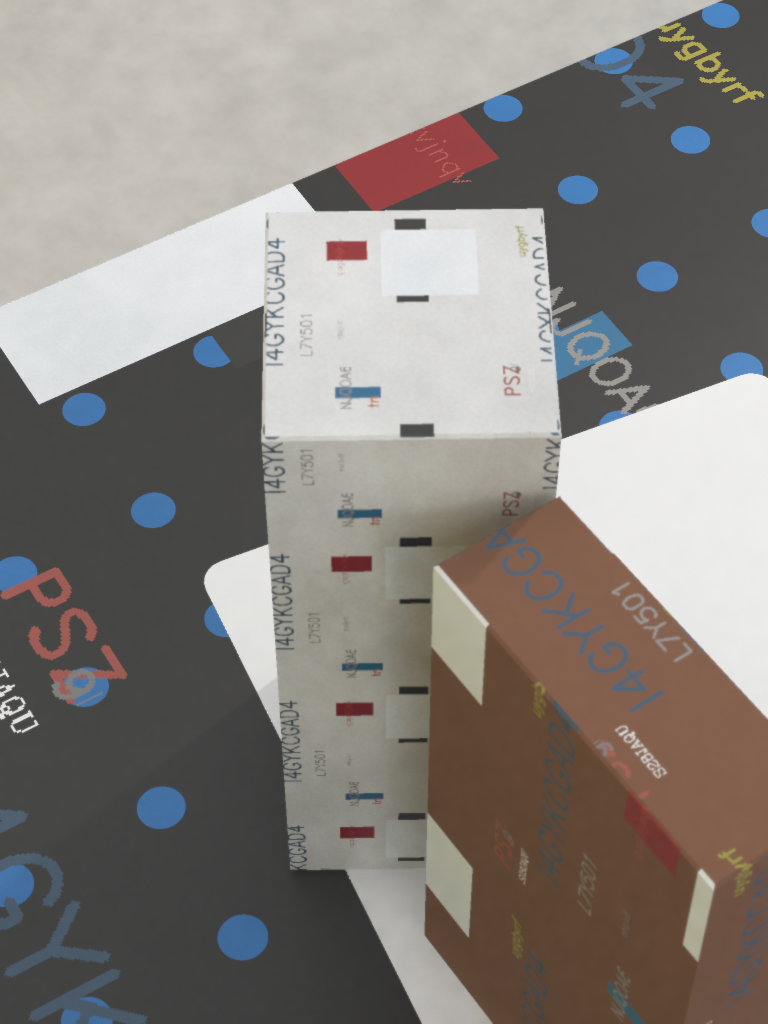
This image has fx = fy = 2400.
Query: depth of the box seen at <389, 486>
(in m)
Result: 0.554 meters.
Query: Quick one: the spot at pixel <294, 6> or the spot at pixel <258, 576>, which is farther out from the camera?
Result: The spot at pixel <294, 6>.
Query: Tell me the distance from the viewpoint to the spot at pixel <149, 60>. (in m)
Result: 2.006 meters.
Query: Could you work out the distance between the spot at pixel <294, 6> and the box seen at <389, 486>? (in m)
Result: 1.554 meters.
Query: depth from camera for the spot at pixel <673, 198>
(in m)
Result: 0.864 meters.
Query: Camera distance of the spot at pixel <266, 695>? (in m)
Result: 0.735 meters.
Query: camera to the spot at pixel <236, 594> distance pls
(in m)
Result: 0.758 meters.
